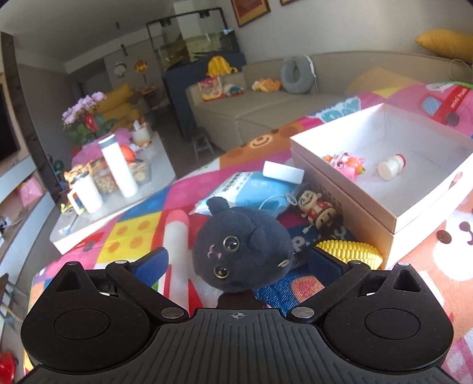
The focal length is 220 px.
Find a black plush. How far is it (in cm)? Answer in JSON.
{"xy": [244, 250], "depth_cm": 13.2}
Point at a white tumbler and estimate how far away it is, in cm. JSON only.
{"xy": [115, 160], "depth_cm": 62.5}
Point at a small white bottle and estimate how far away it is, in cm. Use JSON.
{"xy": [390, 168], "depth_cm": 22.7}
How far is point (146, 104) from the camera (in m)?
3.52
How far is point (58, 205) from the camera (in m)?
1.97
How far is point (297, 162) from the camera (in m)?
0.29
